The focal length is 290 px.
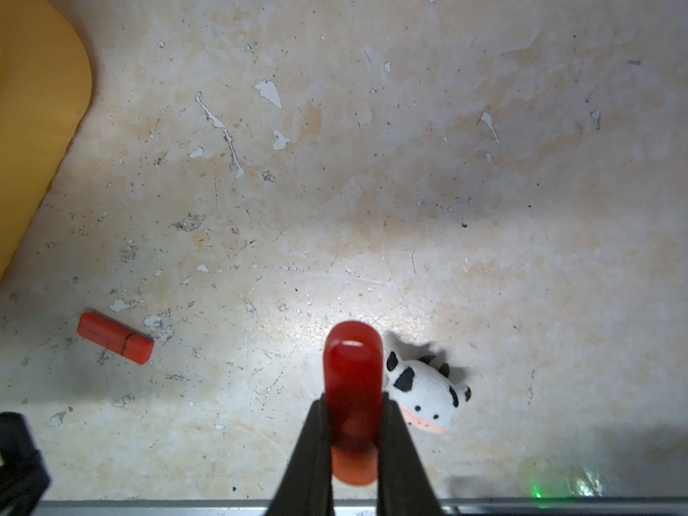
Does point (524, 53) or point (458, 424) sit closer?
point (524, 53)

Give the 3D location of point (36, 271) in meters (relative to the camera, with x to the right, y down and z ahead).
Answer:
(-0.236, 0.010, 0.223)

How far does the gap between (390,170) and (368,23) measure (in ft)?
0.27

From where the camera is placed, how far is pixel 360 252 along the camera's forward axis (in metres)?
0.20

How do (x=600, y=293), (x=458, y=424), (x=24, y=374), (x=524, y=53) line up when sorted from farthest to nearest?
(x=24, y=374) → (x=458, y=424) → (x=600, y=293) → (x=524, y=53)

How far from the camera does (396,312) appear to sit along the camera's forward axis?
0.21 meters

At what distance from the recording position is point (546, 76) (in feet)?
0.57

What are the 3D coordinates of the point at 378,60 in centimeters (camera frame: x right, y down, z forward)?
(2.2, -11.5, 18.0)

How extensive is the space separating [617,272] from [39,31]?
1.210ft

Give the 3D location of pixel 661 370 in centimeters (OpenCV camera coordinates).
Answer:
(22.4, 7.4, 20.3)

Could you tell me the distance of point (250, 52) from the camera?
0.18 m

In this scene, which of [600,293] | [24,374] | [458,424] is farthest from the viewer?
[24,374]

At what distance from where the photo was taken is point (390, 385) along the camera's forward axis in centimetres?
20.1

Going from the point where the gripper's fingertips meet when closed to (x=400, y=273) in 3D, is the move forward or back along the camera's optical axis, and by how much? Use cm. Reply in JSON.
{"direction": "forward", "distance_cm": 10.8}

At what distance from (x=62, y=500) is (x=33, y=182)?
0.864ft

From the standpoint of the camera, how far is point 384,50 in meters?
0.18

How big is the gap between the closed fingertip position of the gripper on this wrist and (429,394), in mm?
114

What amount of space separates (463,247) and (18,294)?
339mm

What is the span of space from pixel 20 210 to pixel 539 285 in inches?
13.99

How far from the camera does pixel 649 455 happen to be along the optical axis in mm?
214

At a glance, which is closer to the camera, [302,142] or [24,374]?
[302,142]

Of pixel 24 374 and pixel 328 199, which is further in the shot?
pixel 24 374

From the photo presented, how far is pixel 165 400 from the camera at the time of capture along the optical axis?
9.29 inches

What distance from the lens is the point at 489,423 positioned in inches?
8.62

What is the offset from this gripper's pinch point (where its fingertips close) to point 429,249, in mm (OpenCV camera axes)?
(54, -55, 104)

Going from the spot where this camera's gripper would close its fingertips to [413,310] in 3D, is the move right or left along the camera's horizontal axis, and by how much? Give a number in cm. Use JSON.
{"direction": "right", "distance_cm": 4.4}

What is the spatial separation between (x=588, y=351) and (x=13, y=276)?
431 millimetres
